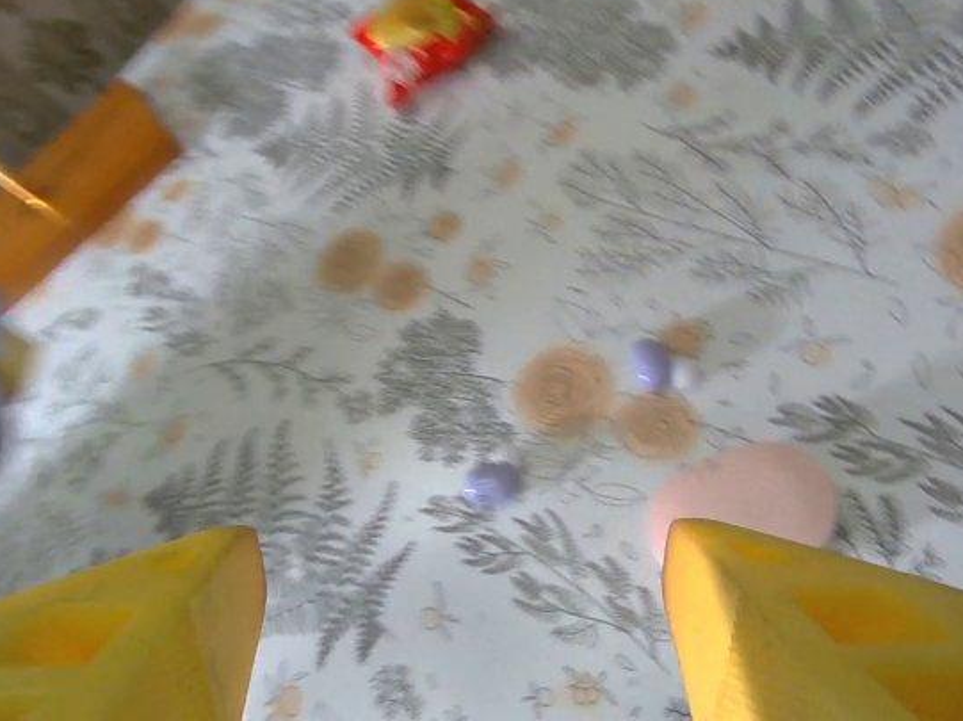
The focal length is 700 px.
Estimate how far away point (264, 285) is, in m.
0.399
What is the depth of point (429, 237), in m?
0.367
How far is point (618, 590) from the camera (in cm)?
24.9
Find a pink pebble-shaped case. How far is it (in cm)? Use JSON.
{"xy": [768, 488], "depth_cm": 22.1}
